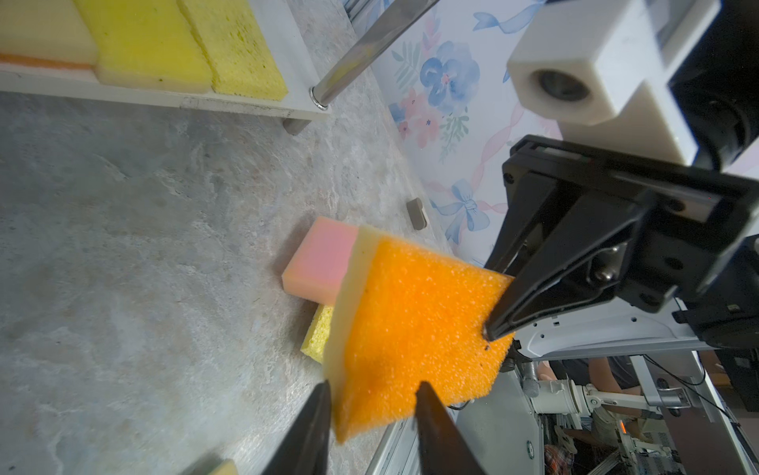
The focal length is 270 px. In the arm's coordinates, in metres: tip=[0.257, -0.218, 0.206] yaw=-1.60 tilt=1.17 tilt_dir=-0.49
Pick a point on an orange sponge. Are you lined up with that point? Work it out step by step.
Orange sponge: pixel (415, 304)
Where the gripper would land if it went straight down: (363, 398)
Offset right in the image ≈ 0.004 m
Offset up in the image ≈ 0.028 m
Image right, in the arm's axes = (cos(yaw), sin(yaw)) = (cos(-1.60), sin(-1.60)) = (-0.029, -1.000)
Image up, in the arm's axes = (-sin(yaw), cos(yaw)) = (1.000, -0.029)
Move = offset right * image right + offset up * image up = 0.004 * (-0.029, -1.000) + 0.028 * (1.000, -0.029) = (0.028, -0.005) m
Target = tip + move = (0.257, -0.218) + (0.028, -0.005) = (0.285, -0.223) m
Distance to move = sqrt(0.028^2 + (-0.005)^2) = 0.028 m
Lined up (within 0.02 m)? 0.028 >= 0.02, so no
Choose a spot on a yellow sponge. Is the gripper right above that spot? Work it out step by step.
Yellow sponge: pixel (317, 335)
Where the gripper would land if it went straight down: (363, 398)
Offset right in the image ≈ 0.096 m (as if seen from straight overhead; perspective puts the point's pixel left of the landing spot)
Offset up in the image ≈ 0.057 m
Image right, in the arm's axes = (cos(yaw), sin(yaw)) = (cos(-1.60), sin(-1.60)) = (-0.029, -1.000)
Image up, in the arm's axes = (-sin(yaw), cos(yaw)) = (1.000, -0.029)
Move = offset right * image right + offset up * image up = 0.096 * (-0.029, -1.000) + 0.057 * (1.000, -0.029) = (0.054, -0.098) m
Target = tip + move = (0.257, -0.218) + (0.054, -0.098) = (0.311, -0.316) m
Distance to move = sqrt(0.054^2 + (-0.098)^2) = 0.112 m
Lined up (within 0.02 m)? 0.112 >= 0.02, so no
